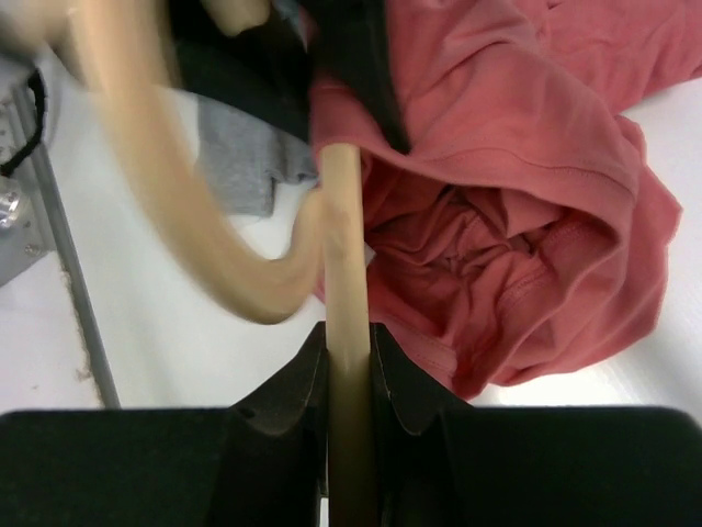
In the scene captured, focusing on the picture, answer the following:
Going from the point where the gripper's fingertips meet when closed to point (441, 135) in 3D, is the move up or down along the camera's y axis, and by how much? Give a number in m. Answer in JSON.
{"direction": "up", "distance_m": 0.069}

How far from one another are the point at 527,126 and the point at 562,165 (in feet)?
0.08

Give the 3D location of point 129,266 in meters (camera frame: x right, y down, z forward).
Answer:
(-0.200, -0.002, 0.374)

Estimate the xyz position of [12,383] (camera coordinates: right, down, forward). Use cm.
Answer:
(-30.6, 10.1, 37.6)

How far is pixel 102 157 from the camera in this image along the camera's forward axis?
0.41m

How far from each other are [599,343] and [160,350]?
315 millimetres

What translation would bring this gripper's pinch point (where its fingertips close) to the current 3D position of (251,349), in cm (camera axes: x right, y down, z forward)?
(-7.8, 3.9, 17.6)

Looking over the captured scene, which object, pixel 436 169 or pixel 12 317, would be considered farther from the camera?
pixel 12 317

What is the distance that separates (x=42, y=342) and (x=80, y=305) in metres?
0.04

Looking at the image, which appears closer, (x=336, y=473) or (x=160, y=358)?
(x=336, y=473)

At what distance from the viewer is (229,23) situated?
0.358 ft

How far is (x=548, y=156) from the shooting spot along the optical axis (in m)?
0.17

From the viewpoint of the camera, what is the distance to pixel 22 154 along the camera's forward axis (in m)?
0.42

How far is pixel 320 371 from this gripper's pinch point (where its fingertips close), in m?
0.05

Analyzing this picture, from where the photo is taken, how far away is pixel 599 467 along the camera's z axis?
3.1 cm

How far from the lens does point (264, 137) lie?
1.116ft

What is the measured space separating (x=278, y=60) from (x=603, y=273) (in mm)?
189

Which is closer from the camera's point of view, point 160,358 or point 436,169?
point 436,169

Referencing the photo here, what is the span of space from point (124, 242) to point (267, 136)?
0.536 ft

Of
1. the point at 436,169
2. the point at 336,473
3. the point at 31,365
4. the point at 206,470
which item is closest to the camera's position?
the point at 206,470

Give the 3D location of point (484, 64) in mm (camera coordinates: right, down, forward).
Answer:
(44, -73, 152)

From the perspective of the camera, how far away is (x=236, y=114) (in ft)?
1.19

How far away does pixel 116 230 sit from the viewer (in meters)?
0.39

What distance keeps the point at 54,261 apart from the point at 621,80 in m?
0.47

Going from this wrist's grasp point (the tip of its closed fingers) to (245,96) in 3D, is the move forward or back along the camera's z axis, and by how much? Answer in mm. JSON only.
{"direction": "back", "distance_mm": 24}

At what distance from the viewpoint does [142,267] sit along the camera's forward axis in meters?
0.37

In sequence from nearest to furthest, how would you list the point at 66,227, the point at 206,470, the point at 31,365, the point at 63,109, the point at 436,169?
the point at 206,470 < the point at 436,169 < the point at 31,365 < the point at 66,227 < the point at 63,109
